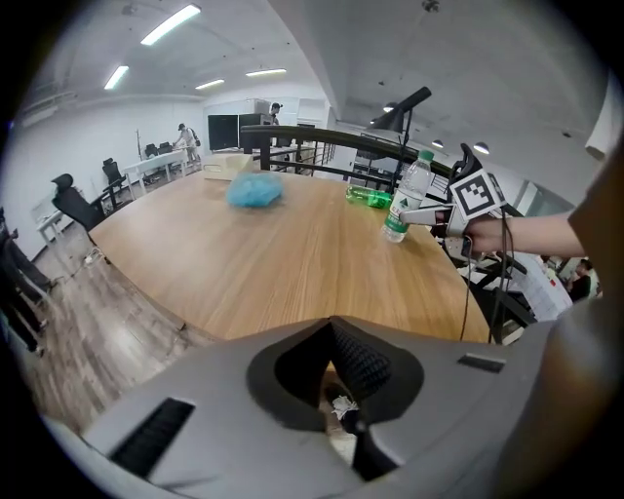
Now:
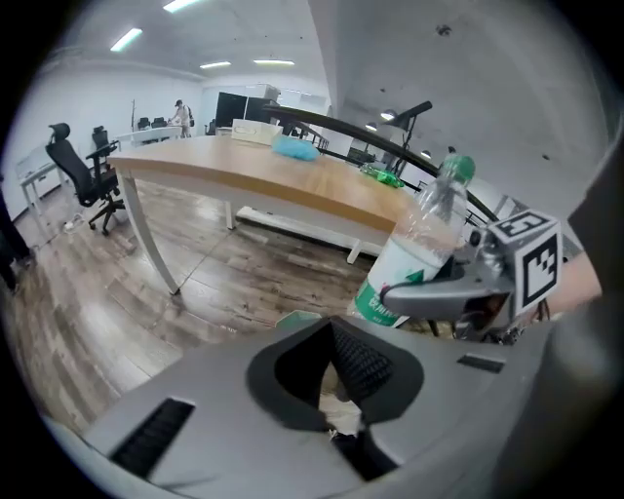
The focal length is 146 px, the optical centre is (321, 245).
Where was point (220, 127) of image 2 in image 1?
[216, 150]
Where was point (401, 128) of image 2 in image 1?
[394, 127]
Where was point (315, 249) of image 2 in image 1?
hidden
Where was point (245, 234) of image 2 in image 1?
hidden
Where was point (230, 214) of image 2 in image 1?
hidden
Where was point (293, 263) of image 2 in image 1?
hidden
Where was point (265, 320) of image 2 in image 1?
hidden
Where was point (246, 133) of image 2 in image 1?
[215, 171]
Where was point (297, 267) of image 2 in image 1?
hidden
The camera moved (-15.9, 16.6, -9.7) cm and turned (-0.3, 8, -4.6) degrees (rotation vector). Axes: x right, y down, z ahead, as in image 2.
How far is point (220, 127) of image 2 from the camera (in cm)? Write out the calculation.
Same point in image 1: (216, 150)
Lens distortion: too large to triangulate
Depth: about 132.5 cm
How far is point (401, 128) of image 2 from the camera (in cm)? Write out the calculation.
Same point in image 1: (394, 127)
Lens distortion: too large to triangulate
Depth: about 55.5 cm
